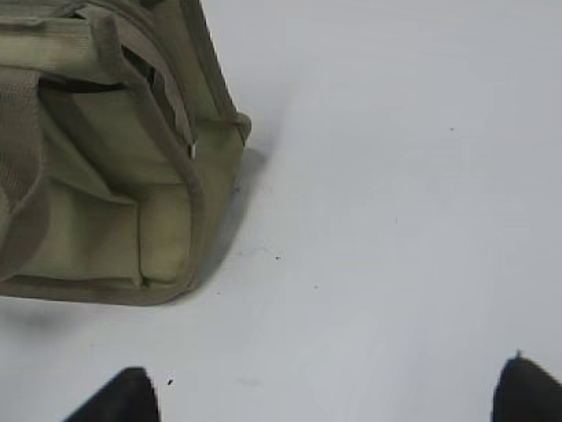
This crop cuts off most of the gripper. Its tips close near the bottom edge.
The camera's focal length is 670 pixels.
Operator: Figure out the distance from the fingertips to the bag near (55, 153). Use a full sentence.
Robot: Measured from the fingertips, the bag near (55, 153) is 11.0 in away.
